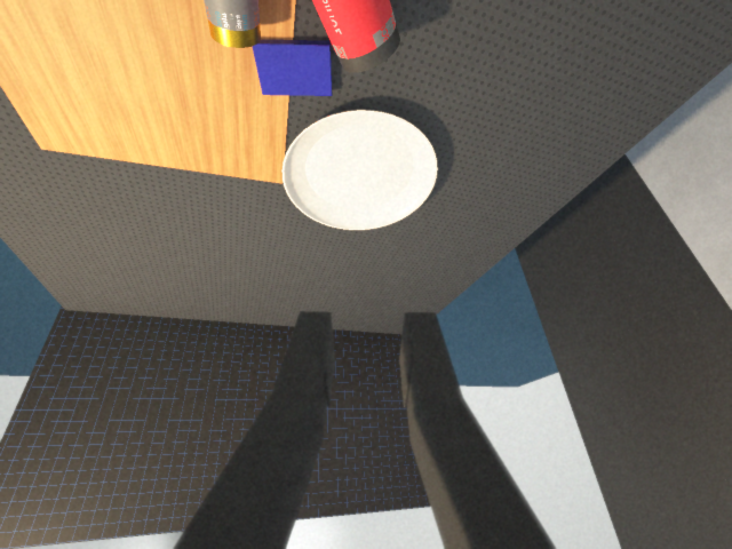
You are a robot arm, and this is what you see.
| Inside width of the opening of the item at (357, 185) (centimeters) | 23.0 |
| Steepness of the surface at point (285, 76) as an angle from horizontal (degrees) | 0 |
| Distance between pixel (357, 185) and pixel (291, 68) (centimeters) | 20.5 |
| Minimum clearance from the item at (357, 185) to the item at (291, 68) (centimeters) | 2.0 |
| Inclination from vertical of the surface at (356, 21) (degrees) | 88 |
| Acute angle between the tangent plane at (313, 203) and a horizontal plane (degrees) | 27 |
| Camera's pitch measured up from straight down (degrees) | 59 |
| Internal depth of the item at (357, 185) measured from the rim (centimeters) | 2.0 |
